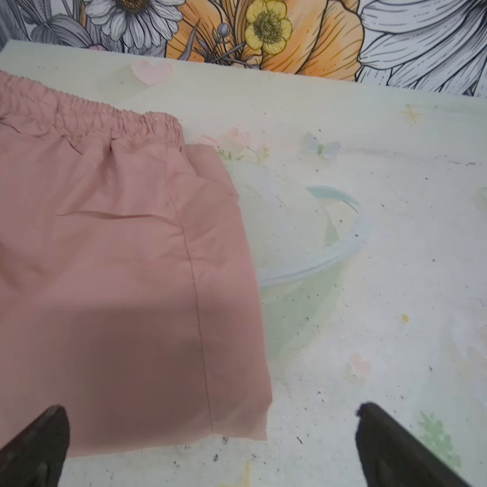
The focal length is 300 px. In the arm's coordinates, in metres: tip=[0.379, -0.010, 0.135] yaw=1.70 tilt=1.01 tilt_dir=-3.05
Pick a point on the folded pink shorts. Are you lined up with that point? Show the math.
Folded pink shorts: pixel (8, 251)
Going straight down, the gripper lands at: (203, 436)
Offset right in the picture ≈ -0.123 m
Offset up in the picture ≈ 0.093 m
Picture right, in the arm's axes = (cos(yaw), sin(yaw)) = (cos(1.70), sin(1.70)) = (-0.129, 0.992)
Picture up, in the arm's axes = (-sin(yaw), cos(yaw)) = (-0.992, -0.129)
Move = offset right × picture right + offset up × picture up = -0.123 × (-0.129, 0.992) + 0.093 × (-0.992, -0.129) = (-0.076, -0.134) m
Goal = tip + move = (0.379, -0.010) + (-0.076, -0.134) = (0.303, -0.144) m
Length of the move = √((-0.076)² + (-0.134)²) = 0.154 m
Lined up (within 0.02 m)? 0.154 ≥ 0.02, so no
